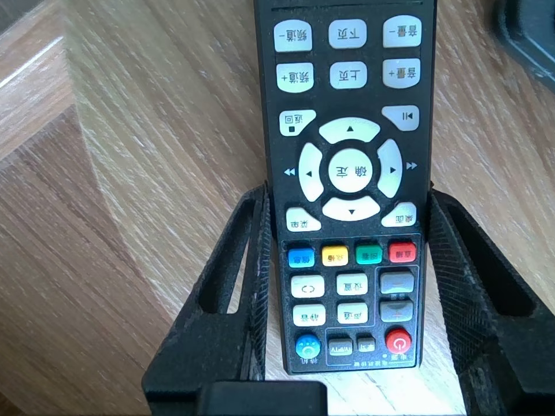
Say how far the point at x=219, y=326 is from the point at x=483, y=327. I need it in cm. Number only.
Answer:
4.9
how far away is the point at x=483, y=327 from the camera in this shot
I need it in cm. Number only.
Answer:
6.6
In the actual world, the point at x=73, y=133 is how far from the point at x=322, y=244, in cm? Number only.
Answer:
17.6
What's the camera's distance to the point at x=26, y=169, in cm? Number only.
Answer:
22.2
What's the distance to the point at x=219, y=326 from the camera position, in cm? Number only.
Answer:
7.0
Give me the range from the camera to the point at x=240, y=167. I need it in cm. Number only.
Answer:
11.3
